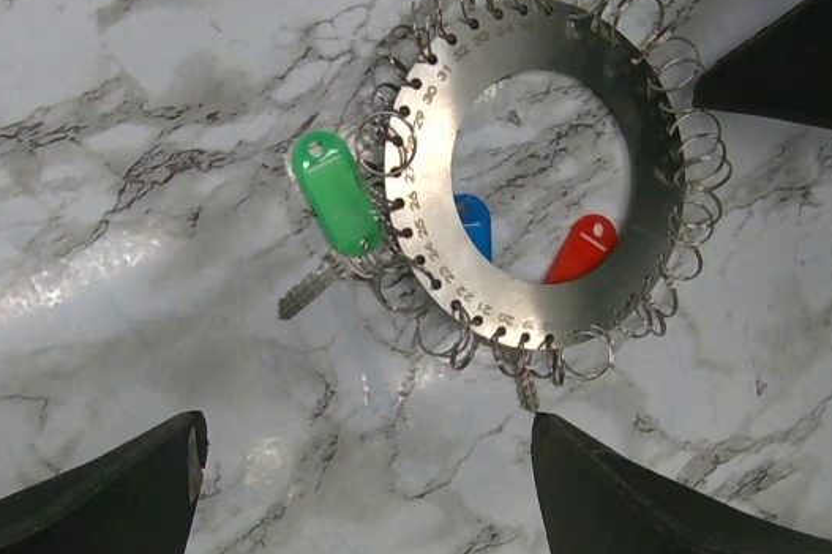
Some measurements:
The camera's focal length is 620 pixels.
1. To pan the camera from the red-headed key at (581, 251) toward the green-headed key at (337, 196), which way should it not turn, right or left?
Right.
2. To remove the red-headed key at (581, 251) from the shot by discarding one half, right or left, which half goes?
Right.
